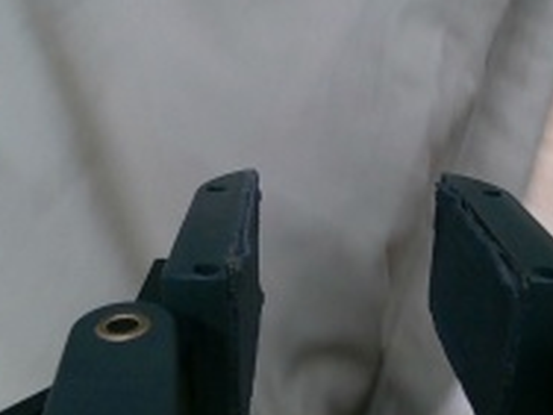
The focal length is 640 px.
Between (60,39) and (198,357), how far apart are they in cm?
13.1

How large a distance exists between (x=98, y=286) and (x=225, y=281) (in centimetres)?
7.3

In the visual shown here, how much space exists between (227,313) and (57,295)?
78 mm

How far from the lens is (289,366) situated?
0.115m

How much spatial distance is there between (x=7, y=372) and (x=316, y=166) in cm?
7.9

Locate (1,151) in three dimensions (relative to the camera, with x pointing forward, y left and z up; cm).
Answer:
(16.6, 7.0, 1.4)

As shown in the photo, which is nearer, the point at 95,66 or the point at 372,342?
the point at 372,342

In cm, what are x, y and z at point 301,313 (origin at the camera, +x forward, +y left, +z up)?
(12.2, -0.5, -2.0)

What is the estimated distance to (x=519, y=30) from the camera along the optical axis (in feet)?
0.573

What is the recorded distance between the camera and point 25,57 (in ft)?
0.582

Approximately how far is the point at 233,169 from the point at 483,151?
6.2 cm

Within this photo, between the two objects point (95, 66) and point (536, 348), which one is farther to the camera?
point (95, 66)

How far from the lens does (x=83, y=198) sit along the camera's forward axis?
158mm

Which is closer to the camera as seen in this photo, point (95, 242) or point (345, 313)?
point (345, 313)

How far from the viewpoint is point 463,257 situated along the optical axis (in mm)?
89

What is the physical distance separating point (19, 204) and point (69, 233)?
1.6cm

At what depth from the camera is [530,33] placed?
17.4cm

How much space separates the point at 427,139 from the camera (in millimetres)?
152

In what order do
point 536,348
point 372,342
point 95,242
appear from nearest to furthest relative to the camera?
1. point 536,348
2. point 372,342
3. point 95,242

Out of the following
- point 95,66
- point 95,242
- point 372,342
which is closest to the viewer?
point 372,342

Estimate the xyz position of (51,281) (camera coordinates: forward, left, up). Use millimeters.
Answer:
(147, 51, -17)

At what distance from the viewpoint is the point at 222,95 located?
0.551 feet

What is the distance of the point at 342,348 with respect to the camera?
0.117m
